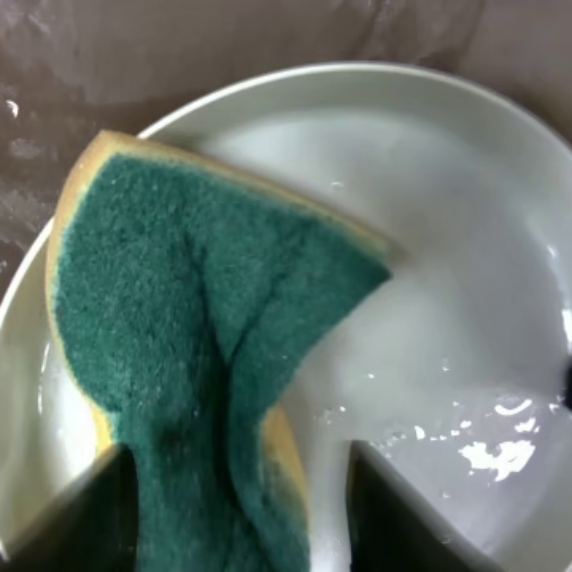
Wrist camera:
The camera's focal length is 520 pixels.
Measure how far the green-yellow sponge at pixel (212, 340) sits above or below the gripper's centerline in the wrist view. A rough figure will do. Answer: Up by 9 mm
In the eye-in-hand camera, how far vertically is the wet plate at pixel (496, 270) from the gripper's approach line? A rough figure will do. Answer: Up by 7 mm
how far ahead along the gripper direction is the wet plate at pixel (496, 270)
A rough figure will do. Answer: Approximately 75 mm
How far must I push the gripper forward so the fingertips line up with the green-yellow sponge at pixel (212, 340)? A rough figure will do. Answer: Approximately 31 mm
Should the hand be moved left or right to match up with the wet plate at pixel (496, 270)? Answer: Right
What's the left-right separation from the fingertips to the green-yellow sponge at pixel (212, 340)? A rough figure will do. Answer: Left by 6 mm
